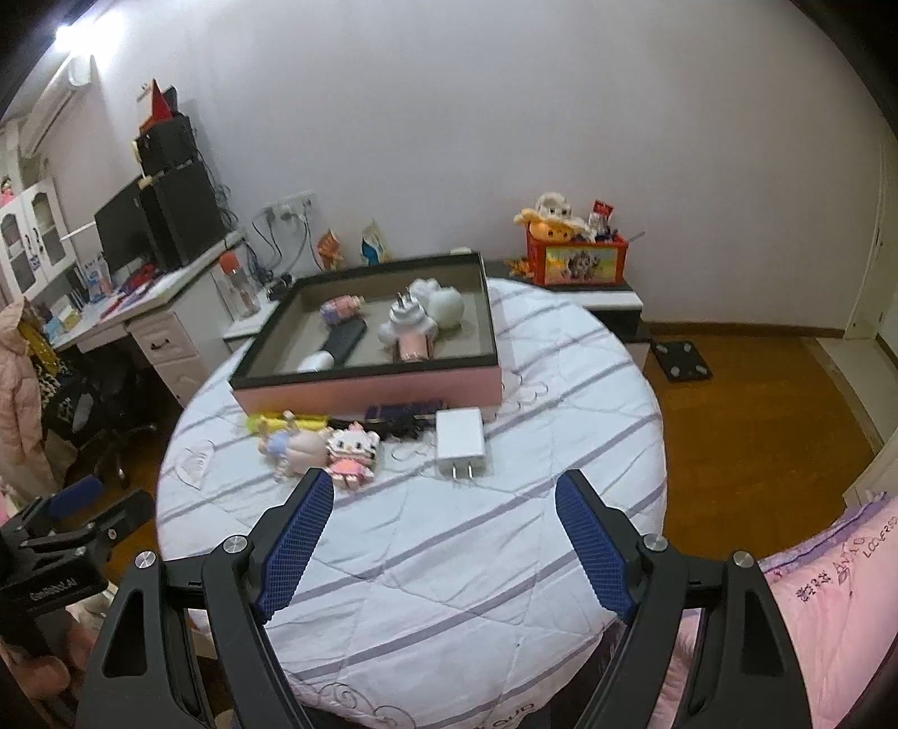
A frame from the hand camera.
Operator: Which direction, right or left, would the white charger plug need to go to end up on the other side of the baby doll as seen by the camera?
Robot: Left
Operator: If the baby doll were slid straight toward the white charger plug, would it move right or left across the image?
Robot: Right
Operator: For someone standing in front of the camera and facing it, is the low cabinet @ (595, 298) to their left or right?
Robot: Left
